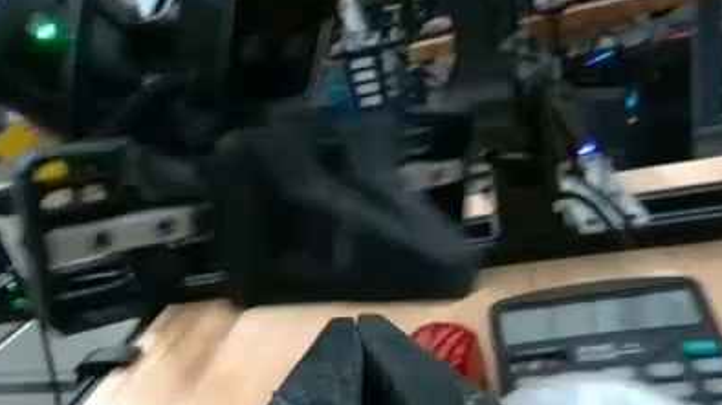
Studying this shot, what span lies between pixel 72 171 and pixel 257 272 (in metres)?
0.061

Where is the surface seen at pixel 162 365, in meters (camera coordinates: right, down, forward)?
(-0.165, 0.135, 0.472)

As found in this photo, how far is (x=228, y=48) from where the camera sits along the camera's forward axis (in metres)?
0.193

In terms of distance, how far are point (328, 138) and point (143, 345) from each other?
394mm

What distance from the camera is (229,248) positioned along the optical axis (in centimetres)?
17.9

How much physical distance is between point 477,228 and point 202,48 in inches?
15.47

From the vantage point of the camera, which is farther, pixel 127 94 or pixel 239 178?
pixel 127 94

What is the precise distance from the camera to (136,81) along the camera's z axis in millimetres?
235

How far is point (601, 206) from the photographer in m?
0.510

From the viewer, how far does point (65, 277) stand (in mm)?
161

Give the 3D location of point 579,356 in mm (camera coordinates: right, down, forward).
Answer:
(117, 83, 327)

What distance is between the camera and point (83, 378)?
0.480 meters

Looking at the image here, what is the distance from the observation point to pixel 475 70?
46.2cm

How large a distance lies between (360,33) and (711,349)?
6.293 feet

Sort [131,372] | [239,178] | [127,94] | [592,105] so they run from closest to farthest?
[239,178] < [127,94] < [131,372] < [592,105]

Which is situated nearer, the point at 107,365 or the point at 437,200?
the point at 437,200

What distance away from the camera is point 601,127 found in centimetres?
246.7

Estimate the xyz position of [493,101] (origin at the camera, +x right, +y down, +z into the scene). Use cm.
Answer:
(9.7, -7.3, 46.1)

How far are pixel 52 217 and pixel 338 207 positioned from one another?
80mm

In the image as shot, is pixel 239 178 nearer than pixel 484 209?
Yes

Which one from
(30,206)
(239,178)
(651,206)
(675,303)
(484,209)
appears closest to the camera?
(30,206)

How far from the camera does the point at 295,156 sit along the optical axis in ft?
0.589

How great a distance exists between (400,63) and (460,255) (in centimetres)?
197.5
